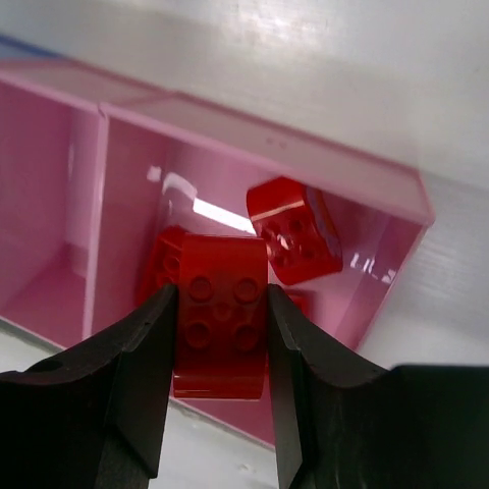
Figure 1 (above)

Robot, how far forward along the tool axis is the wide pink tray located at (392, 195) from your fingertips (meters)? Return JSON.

{"result_m": 0.041}

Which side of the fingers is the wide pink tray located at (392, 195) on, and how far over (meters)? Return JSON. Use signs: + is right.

{"right_m": 0.070}

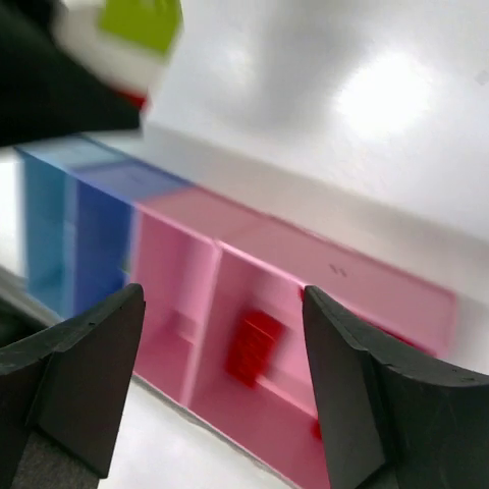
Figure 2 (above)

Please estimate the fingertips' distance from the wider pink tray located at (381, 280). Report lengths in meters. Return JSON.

{"result_m": 0.156}

